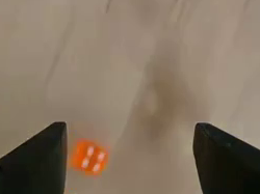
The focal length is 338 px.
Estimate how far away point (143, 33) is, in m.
0.20
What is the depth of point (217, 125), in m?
0.21
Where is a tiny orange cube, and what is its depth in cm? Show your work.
Location: (91, 157)
Endpoints: (83, 171), (95, 142)
Span in pixels = √((95 − 83)² + (171 − 142)²) = 31 px
Physical span ≈ 1.6 cm
Distance from the camera = focal length × physical span ÷ span in pixels = 338 × 1.6 ÷ 31 = 17.4 cm
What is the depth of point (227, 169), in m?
0.08
